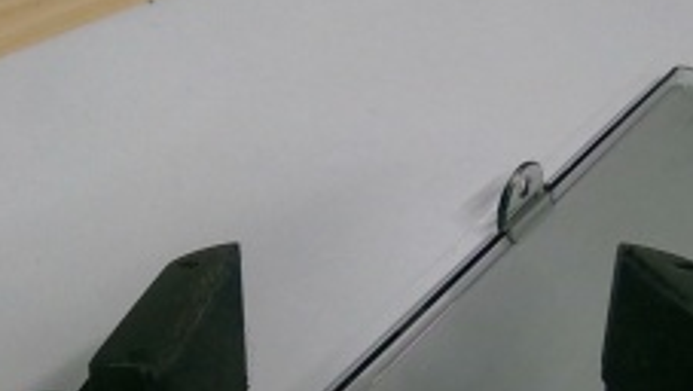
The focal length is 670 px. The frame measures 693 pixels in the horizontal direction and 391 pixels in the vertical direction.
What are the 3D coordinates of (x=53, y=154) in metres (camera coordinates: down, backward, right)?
(-0.010, -0.162, -0.070)

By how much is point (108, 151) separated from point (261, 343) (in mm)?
66

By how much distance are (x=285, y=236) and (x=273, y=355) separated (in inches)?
1.23

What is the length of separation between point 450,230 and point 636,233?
5.1 cm

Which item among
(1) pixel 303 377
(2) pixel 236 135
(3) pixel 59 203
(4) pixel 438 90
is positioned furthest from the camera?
(4) pixel 438 90

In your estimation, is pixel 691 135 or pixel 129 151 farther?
pixel 691 135

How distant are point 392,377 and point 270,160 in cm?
6.6

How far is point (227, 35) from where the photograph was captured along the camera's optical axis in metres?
0.204

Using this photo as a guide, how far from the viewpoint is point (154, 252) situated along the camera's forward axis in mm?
147

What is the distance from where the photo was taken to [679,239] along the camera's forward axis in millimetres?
171

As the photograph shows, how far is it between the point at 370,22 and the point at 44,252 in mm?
125

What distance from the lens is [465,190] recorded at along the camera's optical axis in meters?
0.173

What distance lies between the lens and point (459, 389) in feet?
0.437

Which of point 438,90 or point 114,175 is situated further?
point 438,90

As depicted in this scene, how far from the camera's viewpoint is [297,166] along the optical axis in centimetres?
17.1

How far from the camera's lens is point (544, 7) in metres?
0.241

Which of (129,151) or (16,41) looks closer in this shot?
(129,151)

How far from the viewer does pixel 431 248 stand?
0.517 feet

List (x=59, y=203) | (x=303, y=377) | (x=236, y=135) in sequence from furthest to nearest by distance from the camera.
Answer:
1. (x=236, y=135)
2. (x=59, y=203)
3. (x=303, y=377)

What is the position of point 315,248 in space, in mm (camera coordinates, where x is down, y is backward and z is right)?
(13, -153, -7)

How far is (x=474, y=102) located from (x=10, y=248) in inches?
5.09

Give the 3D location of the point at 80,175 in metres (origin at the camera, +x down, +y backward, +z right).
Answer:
(-0.004, -0.159, -0.062)

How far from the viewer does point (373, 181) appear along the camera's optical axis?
170 mm
